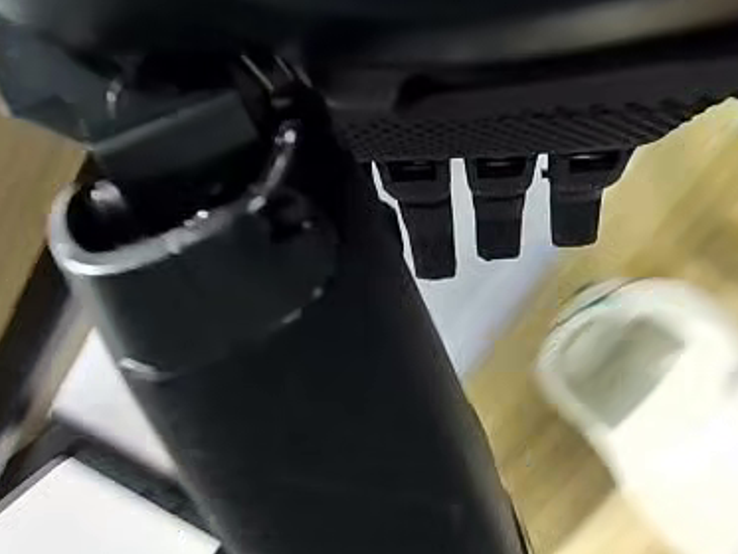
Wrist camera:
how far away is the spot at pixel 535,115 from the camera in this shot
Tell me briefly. I'd estimate 6.4 cm.
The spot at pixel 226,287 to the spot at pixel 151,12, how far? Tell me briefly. 2.4 cm or so.
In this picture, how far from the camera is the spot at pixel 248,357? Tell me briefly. 6.1 cm from the camera.
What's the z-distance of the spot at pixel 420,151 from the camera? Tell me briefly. 7.2 cm.
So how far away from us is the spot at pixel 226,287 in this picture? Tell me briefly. Its depth is about 5.8 cm.
